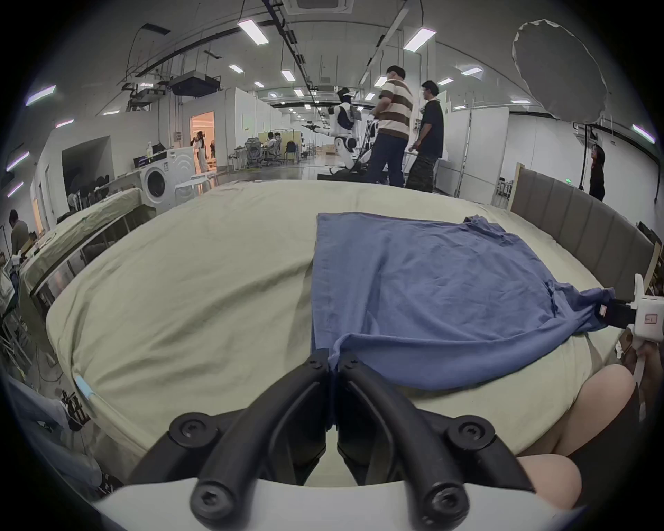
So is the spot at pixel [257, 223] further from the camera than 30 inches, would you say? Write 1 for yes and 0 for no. 0
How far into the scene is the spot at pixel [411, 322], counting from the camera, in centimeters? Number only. 21.4
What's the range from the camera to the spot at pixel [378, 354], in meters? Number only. 0.148
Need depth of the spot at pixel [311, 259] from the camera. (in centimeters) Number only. 32.0
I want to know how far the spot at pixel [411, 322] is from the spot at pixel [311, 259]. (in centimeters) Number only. 18.3
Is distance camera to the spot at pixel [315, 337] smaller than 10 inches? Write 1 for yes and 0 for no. 1
